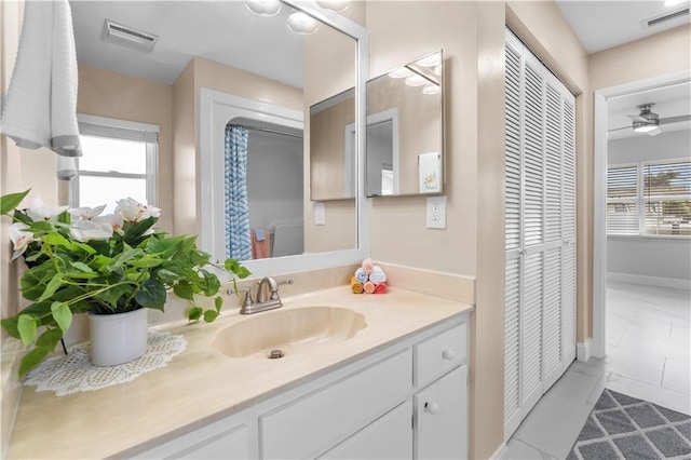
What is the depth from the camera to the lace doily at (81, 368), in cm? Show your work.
Opposite edges: (24, 379), (184, 351)
True size across the line of sight ≈ 38.0 cm
Size in pixels = √((184 - 24)² + (379 - 351)²) = 162 px
Focal length ≈ 320 px
Distance = focal length × true size / size in pixels = 320 × 38.0 / 162 = 75.1 cm
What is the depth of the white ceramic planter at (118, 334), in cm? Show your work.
Opposite edges: (89, 337), (147, 337)
True size across the line of sight ≈ 13.9 cm
Size in pixels = 147 - 89 = 58 px
Distance = focal length × true size / size in pixels = 320 × 13.9 / 58 = 76.7 cm
